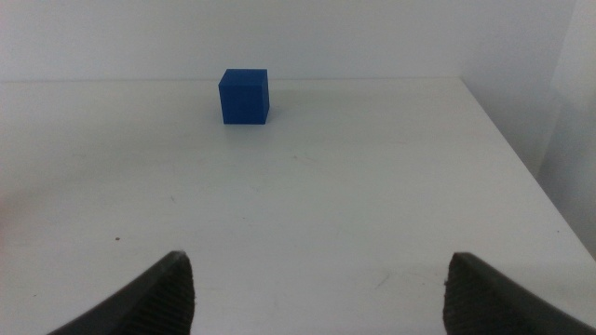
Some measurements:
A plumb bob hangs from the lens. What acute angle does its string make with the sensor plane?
34°
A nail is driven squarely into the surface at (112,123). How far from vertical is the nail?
0°
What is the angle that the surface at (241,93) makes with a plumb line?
7°
